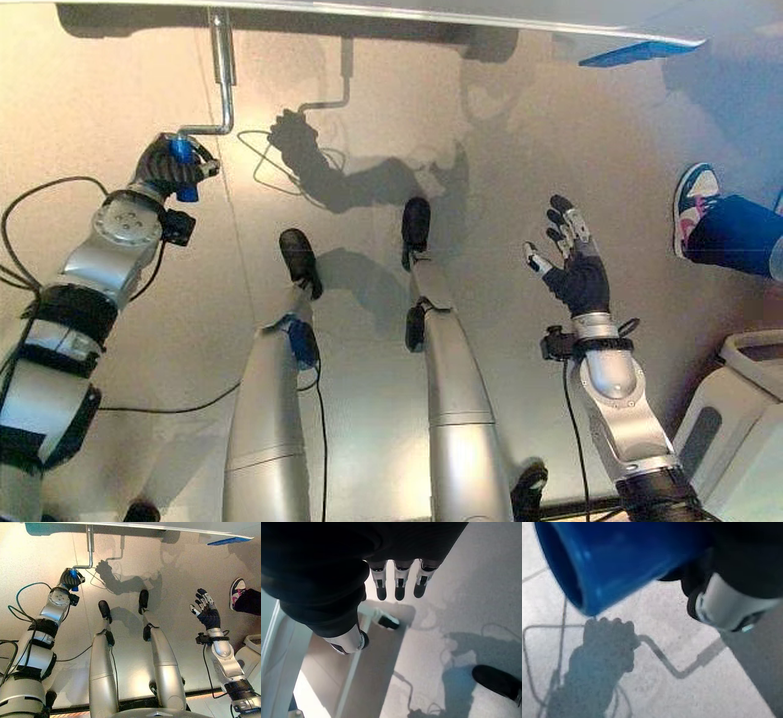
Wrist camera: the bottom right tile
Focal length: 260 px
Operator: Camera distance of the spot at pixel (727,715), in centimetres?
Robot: 46 cm
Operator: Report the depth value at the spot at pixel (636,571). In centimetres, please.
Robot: 9 cm
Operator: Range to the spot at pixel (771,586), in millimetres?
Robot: 74 mm
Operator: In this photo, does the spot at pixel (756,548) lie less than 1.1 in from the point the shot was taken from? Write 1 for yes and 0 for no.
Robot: 0
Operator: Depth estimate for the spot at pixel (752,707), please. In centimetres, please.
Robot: 48 cm
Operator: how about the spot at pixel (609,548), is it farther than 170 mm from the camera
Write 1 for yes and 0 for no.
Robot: 0
